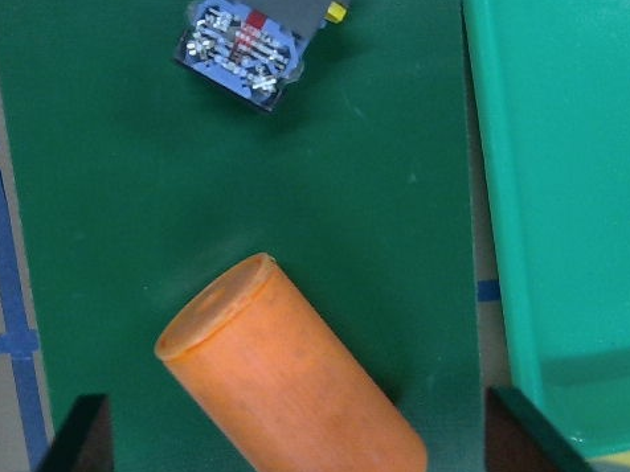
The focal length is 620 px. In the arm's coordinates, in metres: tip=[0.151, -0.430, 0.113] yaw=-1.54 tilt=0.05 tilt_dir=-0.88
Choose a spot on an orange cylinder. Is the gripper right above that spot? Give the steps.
Orange cylinder: at (250, 349)
Spot straight below the gripper: (289, 384)
Error right in the picture ≈ -0.010 m
Error up in the picture ≈ 0.011 m
Picture right, in the arm's axes = (cos(yaw), sin(yaw)) = (cos(-1.54), sin(-1.54)) = (0.031, -1.000)
Picture up, in the arm's axes = (-sin(yaw), cos(yaw)) = (1.000, 0.031)
Move = error right × picture right + error up × picture up = -0.010 × (0.031, -1.000) + 0.011 × (1.000, 0.031) = (0.011, 0.010) m
Goal = tip + move = (0.151, -0.430) + (0.011, 0.010) = (0.162, -0.420) m
Length of the move = √(0.011² + 0.010²) = 0.015 m
Lined up (within 0.02 m)? 0.015 < 0.02, so yes
